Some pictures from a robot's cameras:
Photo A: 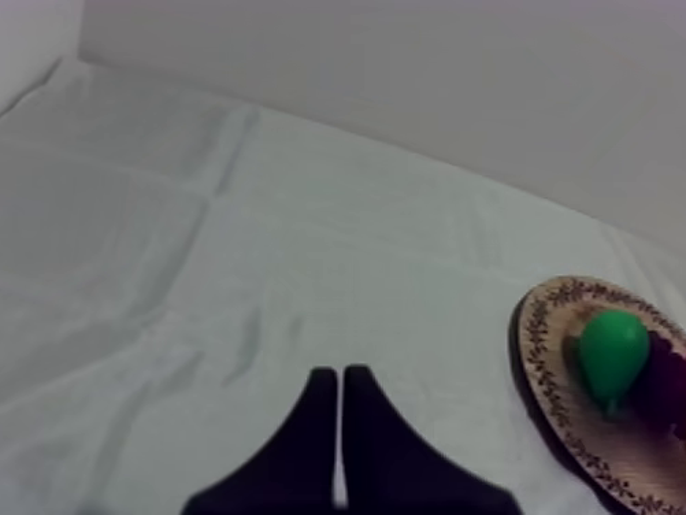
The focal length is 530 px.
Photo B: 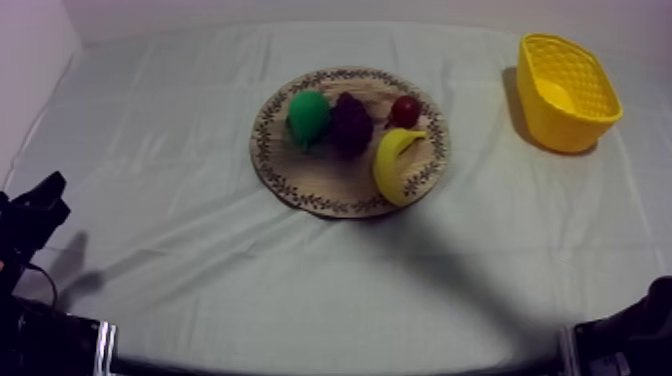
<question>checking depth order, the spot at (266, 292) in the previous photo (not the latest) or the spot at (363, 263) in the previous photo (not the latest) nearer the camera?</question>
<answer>The spot at (266, 292) in the previous photo (not the latest)</answer>
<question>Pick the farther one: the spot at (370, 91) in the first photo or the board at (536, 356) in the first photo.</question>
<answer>The spot at (370, 91) in the first photo</answer>
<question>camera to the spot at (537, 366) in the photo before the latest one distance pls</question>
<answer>406 mm</answer>
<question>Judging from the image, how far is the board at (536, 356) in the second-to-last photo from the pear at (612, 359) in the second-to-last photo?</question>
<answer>66 mm</answer>
